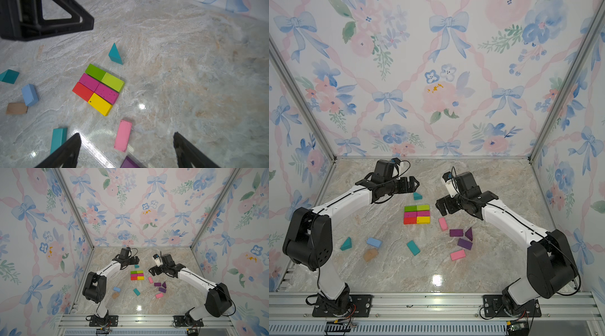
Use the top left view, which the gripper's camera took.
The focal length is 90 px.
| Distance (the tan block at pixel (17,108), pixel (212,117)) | 52.8 cm |
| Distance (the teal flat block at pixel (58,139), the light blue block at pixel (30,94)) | 16.5 cm |
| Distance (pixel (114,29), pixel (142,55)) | 13.7 cm |
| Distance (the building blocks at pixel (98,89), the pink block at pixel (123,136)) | 12.9 cm |
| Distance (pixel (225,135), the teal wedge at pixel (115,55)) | 31.9 cm |
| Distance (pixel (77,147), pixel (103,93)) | 17.2 cm |
